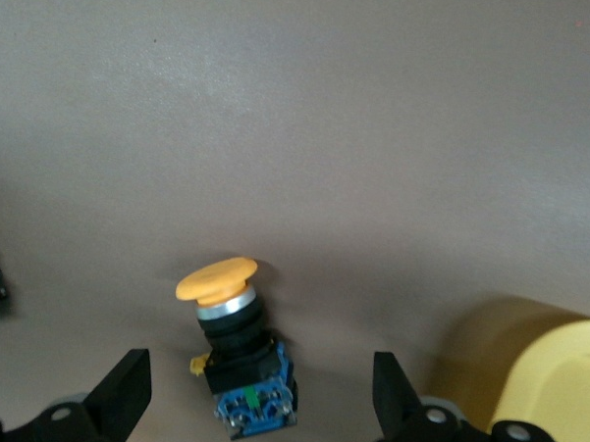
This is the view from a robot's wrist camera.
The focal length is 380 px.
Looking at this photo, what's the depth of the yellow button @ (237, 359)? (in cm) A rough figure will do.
16

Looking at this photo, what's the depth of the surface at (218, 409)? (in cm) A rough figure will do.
17

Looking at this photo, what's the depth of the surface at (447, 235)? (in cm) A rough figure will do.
19

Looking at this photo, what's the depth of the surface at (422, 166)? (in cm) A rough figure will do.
18

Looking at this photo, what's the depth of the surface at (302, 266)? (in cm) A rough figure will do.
19

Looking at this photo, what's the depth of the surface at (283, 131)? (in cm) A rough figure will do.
19

